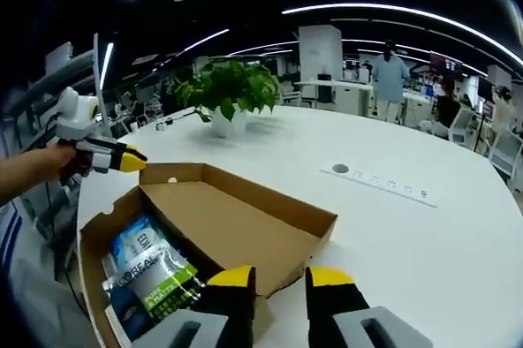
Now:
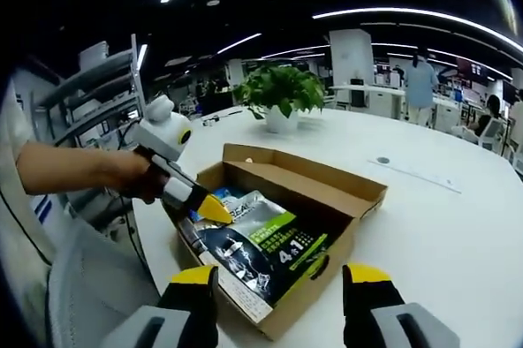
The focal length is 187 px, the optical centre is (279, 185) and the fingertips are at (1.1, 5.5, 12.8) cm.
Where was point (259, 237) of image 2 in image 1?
[152, 301]
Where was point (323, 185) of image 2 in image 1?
[260, 212]
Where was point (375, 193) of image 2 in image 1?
[321, 226]
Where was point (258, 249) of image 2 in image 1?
[150, 315]
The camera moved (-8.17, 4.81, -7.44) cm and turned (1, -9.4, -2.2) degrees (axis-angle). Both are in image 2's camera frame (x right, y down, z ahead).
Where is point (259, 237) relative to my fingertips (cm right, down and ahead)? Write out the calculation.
In image 1: (152, 301)
Lens distortion: too large to triangulate
Depth by eye ≈ 22.1 cm
Right of the camera ≈ -2.5 cm
Down from the camera ≈ 6.3 cm
Offset = (right, down, depth) - fingertips = (-2.5, 6.3, 22.1) - (1.1, 5.5, 12.8) = (-3.6, 0.8, 9.3) cm
Is that point where the fingertips would close? no
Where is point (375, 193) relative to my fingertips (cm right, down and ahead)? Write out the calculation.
In image 1: (321, 226)
Lens distortion: small
Corrected for the turn = (321, 226) rotated by (-1, 9.4, 2.2) degrees = (353, 234)
Parallax in y = 234 - 193 = 41 px
Pixels from centre = 234 - 185 = 49 px
Depth = (focal length · move down - pixels from centre · move ahead) / parallax = (187 · 4.81 - 49 · (-7.44)) / 41 = (899.47 - (-364.56)) / 41 = 1264.03 / 41 = 30.8 cm
Right of the camera ≈ 17.5 cm
Down from the camera ≈ 1.5 cm
Offset = (right, down, depth) - fingertips = (17.5, 1.5, 30.8) - (1.1, 5.5, 12.8) = (16.4, -4.0, 18.0) cm
Is that point where the fingertips would close? no
